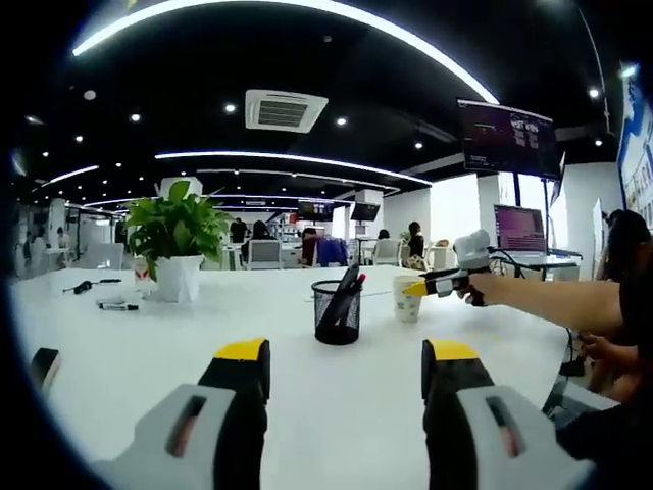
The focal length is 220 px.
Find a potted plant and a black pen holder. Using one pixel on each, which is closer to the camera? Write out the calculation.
Potted plant: pixel (180, 230), depth ≈ 45.1 cm
Black pen holder: pixel (337, 329), depth ≈ 34.6 cm
Depths: 34.6 < 45.1
Answer: black pen holder
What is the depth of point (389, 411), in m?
0.181
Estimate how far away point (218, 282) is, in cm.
74.9
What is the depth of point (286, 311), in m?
0.508
